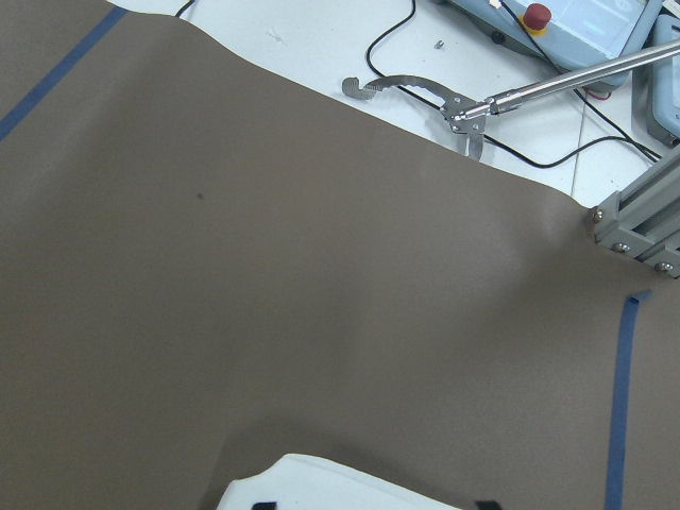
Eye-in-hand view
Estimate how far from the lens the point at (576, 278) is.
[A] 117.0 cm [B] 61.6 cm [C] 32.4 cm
[C]
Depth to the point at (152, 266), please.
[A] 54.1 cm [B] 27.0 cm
[B]
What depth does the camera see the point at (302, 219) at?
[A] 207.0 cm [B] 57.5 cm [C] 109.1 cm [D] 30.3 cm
[D]
